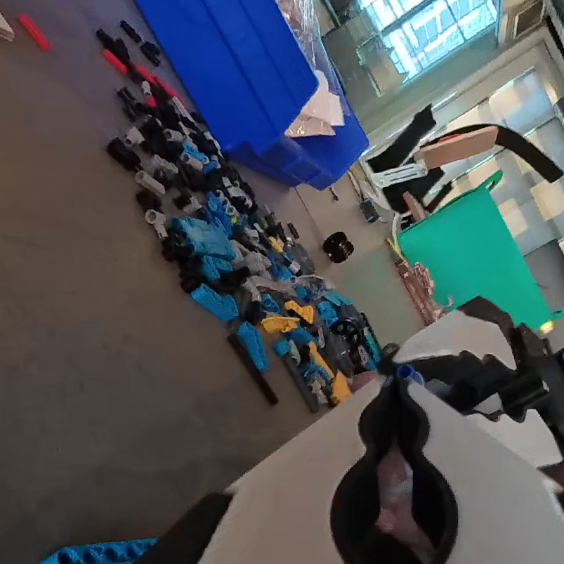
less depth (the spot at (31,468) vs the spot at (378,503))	the spot at (378,503)
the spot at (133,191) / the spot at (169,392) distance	0.133 m
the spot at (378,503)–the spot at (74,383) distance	0.150 m
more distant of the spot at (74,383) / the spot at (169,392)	the spot at (169,392)
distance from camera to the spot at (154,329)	0.287 m
